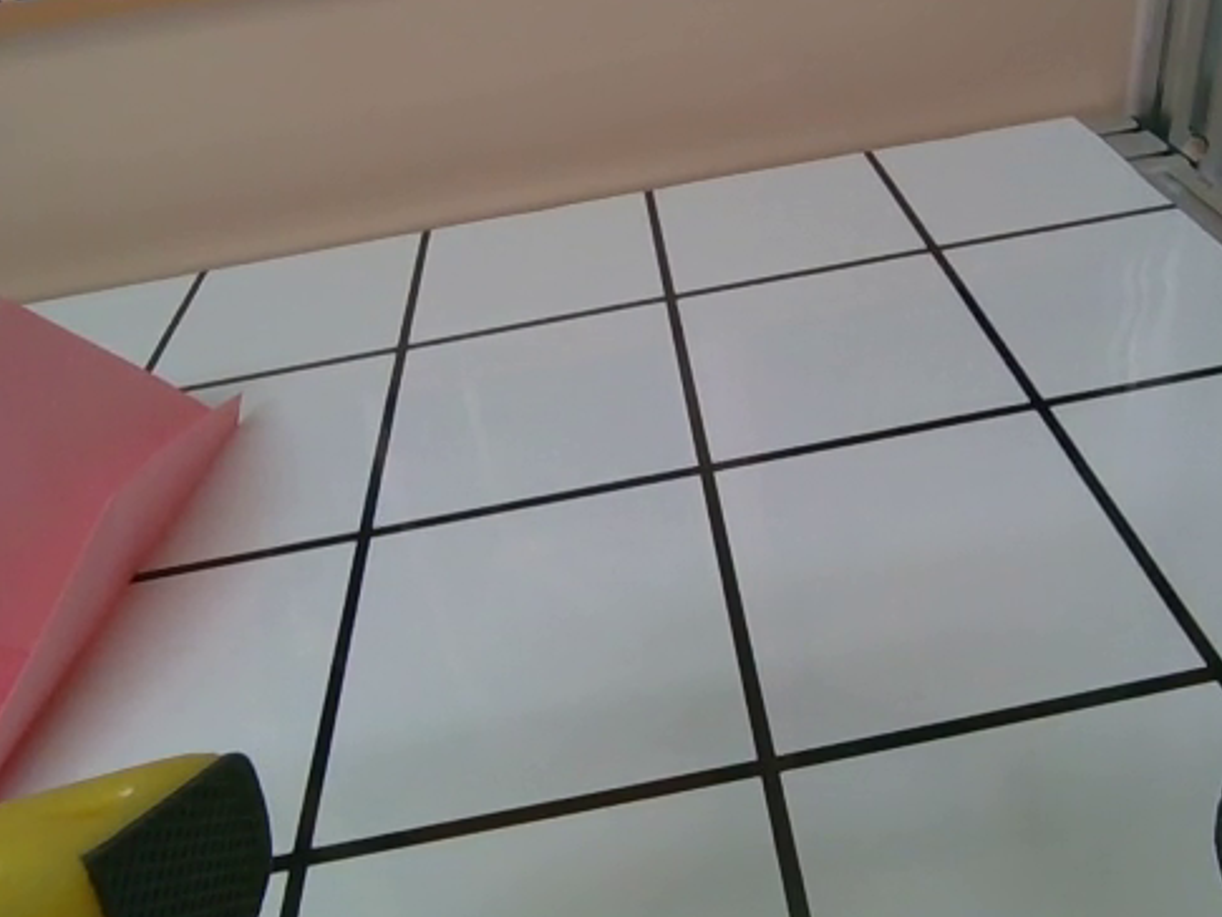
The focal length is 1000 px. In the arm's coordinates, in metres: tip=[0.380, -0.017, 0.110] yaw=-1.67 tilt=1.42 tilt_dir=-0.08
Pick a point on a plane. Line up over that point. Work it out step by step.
Plane: at (44, 527)
Where the gripper would land: below the picture
Offset right in the picture ~ -0.202 m
Offset up in the picture ~ 0.152 m
Picture right, in the arm's axes = (cos(yaw), sin(yaw)) = (cos(-1.67), sin(-1.67)) = (-0.099, -0.995)
Picture up, in the arm's axes = (-sin(yaw), cos(yaw)) = (0.995, -0.099)
Move = offset right * picture right + offset up * picture up = -0.202 * (-0.099, -0.995) + 0.152 * (0.995, -0.099) = (0.171, 0.186) m
New position = tip + move = (0.380, -0.017) + (0.171, 0.186) = (0.551, 0.169) m
Length of the move = sqrt(0.171**2 + 0.186**2) = 0.253 m
Lined up already (within 0.02 m)? 0.253 >= 0.02, so no
